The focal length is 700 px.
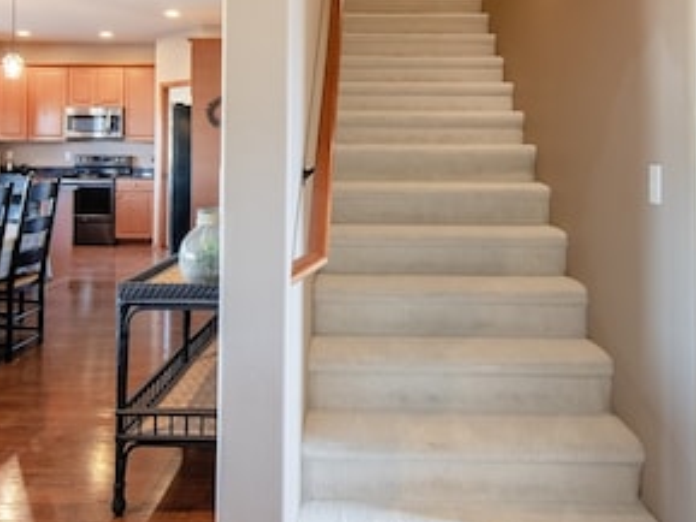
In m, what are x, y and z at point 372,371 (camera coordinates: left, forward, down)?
(-0.08, 2.50, 0.37)

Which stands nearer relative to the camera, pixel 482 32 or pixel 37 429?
pixel 37 429

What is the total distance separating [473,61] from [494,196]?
1.29 meters

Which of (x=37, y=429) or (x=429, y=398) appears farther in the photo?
(x=37, y=429)

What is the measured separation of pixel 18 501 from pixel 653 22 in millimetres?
2678

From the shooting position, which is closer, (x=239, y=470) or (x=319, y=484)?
(x=239, y=470)

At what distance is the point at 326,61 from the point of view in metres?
2.74

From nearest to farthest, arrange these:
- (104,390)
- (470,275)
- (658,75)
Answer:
(658,75) → (470,275) → (104,390)

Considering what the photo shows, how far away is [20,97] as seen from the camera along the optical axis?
8919 mm

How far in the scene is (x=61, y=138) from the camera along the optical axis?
354 inches

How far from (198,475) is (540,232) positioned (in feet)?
5.63

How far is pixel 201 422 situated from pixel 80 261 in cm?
592

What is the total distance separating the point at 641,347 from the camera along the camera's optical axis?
7.25ft

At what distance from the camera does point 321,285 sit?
9.05ft

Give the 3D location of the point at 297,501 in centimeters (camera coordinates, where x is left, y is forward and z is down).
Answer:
(15, 220, 71)

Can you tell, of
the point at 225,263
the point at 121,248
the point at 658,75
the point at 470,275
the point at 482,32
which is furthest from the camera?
the point at 121,248

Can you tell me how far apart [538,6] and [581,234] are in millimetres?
1183

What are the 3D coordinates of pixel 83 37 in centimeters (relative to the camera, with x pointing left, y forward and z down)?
(332, 853, -282)

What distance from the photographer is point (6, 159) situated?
9.28 meters

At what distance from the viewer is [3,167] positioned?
9227 mm

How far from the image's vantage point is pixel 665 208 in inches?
79.1

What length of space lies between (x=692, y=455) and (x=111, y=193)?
26.9 ft

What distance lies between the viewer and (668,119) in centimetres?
195
